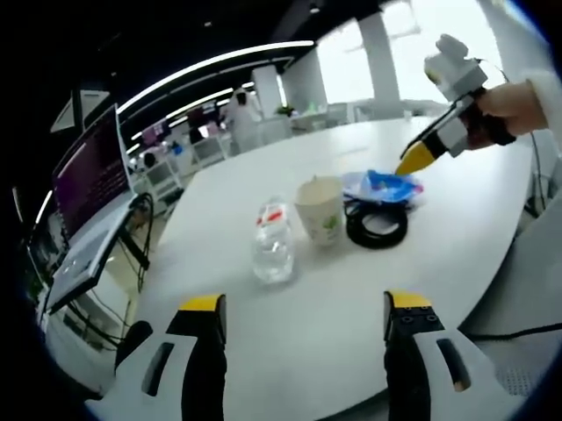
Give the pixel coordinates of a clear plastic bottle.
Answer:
[273,245]

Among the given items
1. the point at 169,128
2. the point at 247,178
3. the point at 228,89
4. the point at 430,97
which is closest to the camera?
the point at 247,178

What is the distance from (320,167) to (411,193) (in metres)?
0.321

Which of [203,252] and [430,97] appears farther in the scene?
[430,97]

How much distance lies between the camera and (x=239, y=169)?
75.2 cm

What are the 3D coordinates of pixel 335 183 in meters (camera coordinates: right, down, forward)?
(0.052, -0.046, 0.261)

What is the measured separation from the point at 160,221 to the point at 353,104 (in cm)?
379.8

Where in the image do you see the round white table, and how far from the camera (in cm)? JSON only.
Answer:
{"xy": [264, 351], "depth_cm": 15.8}

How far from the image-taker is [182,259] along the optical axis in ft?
1.049

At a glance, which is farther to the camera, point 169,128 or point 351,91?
point 351,91

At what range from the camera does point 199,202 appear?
557mm

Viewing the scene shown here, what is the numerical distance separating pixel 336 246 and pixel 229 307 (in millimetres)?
175

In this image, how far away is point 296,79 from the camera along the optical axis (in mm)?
4656

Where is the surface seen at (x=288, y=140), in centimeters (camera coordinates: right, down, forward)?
(-6.8, -45.1, 105.8)

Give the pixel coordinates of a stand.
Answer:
(133, 249)

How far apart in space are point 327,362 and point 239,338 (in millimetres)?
104

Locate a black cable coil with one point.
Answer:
(378, 224)

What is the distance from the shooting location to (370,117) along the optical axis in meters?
2.644

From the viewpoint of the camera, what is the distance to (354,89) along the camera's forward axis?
9.878 ft

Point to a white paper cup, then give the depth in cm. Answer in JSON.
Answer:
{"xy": [321, 208], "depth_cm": 22.7}

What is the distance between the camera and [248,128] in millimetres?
1331

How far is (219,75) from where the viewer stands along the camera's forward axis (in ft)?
12.189
